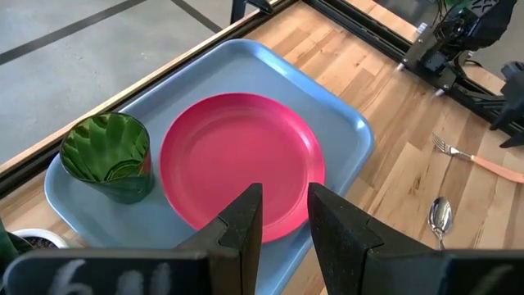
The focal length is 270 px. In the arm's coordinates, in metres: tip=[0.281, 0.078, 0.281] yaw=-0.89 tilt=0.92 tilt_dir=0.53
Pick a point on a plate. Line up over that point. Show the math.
Plate: pixel (238, 160)
Going straight down, the gripper lands at: (232, 276)
Offset right in the picture ≈ 0.000 m
Offset up in the picture ≈ 0.171 m
Picture right, in the arm's axes = (cos(yaw), sin(yaw)) = (cos(-0.89), sin(-0.89)) = (0.629, -0.777)
Picture up, in the arm's axes = (-sin(yaw), cos(yaw)) = (0.777, 0.629)
Move = offset right × picture right + offset up × picture up = 0.000 × (0.629, -0.777) + 0.171 × (0.777, 0.629) = (0.133, 0.108) m
Target = tip + move = (0.281, 0.078) + (0.133, 0.108) = (0.414, 0.186) m
Length of the move = √(0.133² + 0.108²) = 0.171 m
Lined up to begin with (within 0.02 m)? 0.171 ≥ 0.02, so no
